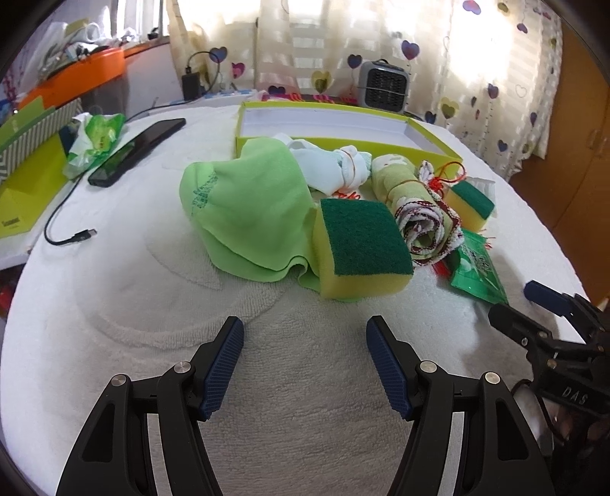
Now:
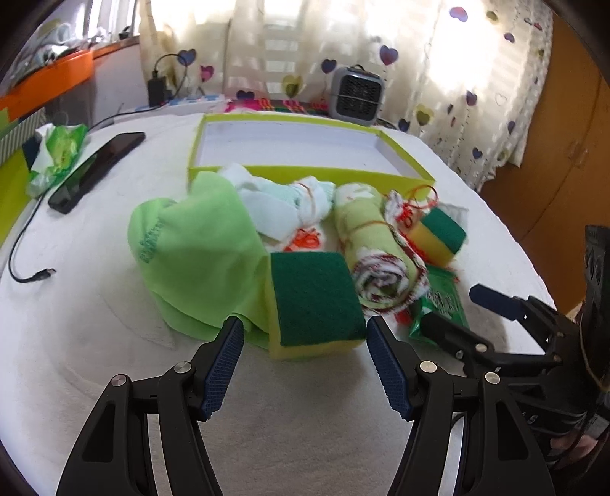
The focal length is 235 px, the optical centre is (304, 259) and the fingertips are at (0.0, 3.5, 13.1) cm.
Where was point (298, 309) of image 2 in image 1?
[350, 242]
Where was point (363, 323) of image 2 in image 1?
[409, 259]
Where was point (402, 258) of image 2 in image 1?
[438, 209]
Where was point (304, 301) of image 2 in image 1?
[355, 236]
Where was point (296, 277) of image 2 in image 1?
[346, 217]
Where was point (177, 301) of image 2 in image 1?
[230, 242]
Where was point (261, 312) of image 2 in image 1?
[311, 257]
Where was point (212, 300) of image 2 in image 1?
[264, 242]
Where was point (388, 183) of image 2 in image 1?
[419, 157]
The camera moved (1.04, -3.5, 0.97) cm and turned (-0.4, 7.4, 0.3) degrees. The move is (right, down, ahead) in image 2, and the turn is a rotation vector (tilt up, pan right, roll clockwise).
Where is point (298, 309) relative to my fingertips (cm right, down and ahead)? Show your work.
In image 1: (350, 242)
Lens distortion: small
Without the rotation = (350, 242) rotated by (0.4, -7.4, -0.3) degrees = (319, 240)
Parallax in y = 240 - 309 = -69 px
Pixels from centre = 240 - 259 = -19 px
Depth = (focal length * move down - pixels from centre * move ahead) / parallax = (235 * (-3.5) - (-19) * 0.97) / (-69) = (-822.5 - (-18.43)) / (-69) = -804.07 / (-69) = 11.7 cm
Right of the camera = (x - centre x) * depth / focal length = (298 - 304) * 11.7 / 235 = -0.3 cm
Down from the camera = (y - centre y) * depth / focal length = (309 - 259) * 11.7 / 235 = 2.5 cm
From the fingertips = (right, down, depth) - fingertips = (-0.3, 2.5, 11.7) - (0.0, 3.5, 13.1) = (-0.3, -1.0, -1.4) cm
If I closed now, would that point be between the fingertips? maybe
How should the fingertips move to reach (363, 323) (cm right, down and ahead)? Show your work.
In image 1: (409, 259)
Lens distortion: small
Without the rotation = (409, 259) rotated by (0.4, -7.4, -0.3) degrees = (374, 257)
Parallax in y = 257 - 323 = -66 px
Pixels from centre = 257 - 259 = -2 px
Depth = (focal length * move down - pixels from centre * move ahead) / parallax = (235 * (-3.5) - (-2) * 0.97) / (-66) = (-822.5 - (-1.94)) / (-66) = -820.56 / (-66) = 12.4 cm
Right of the camera ≈ 3.3 cm
Down from the camera ≈ 3.6 cm
From the fingertips = (right, down, depth) - fingertips = (3.3, 3.6, 12.4) - (0.0, 3.5, 13.1) = (3.3, 0.1, -0.7) cm
If I closed now, would that point be between the fingertips? maybe
